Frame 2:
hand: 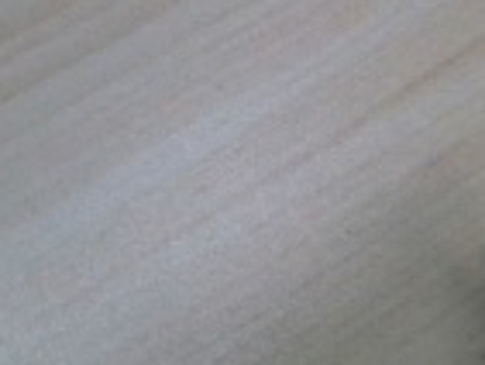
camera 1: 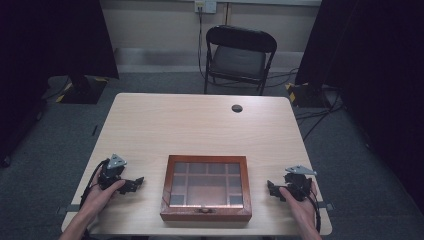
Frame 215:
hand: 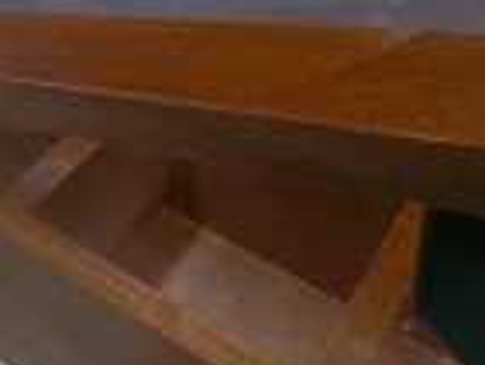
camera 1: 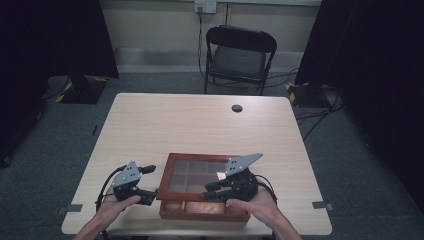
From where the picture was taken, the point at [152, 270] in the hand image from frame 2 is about 4 inches away.
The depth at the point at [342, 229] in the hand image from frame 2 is 4 inches.
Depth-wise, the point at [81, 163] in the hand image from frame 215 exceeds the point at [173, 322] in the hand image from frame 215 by 1 inch.
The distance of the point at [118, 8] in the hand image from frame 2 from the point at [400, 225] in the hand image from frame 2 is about 2 inches.
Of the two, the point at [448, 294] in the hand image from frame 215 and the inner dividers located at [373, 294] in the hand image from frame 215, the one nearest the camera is the point at [448, 294] in the hand image from frame 215.
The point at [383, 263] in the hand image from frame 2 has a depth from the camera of 4 inches.
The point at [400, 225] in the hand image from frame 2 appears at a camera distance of 4 inches.
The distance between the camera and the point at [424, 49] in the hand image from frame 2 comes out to 5 inches.
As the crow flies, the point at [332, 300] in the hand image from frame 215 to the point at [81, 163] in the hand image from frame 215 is 3 inches.
